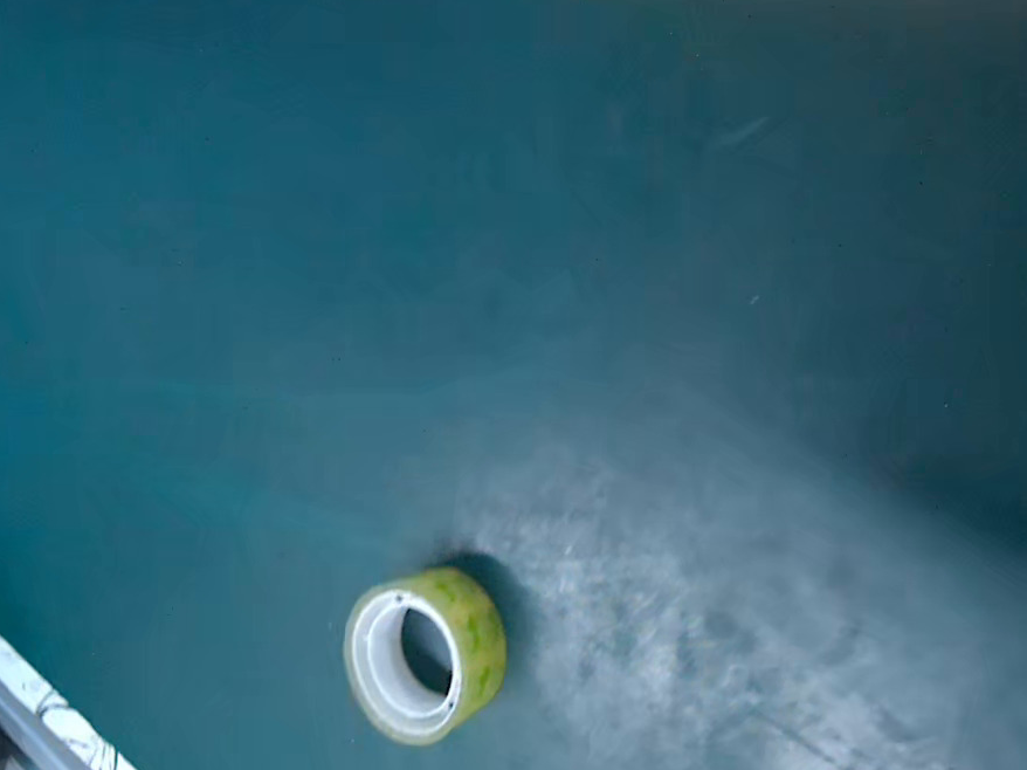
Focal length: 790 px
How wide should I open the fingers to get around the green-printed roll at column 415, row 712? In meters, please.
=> roughly 0.044 meters
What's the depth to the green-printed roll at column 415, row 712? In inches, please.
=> roughly 8.2 inches
